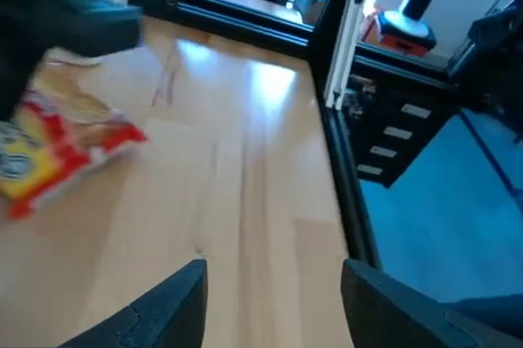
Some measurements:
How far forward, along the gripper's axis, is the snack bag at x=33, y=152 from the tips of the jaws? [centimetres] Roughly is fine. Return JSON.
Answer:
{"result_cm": 17}
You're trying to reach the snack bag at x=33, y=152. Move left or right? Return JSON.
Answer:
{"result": "left"}
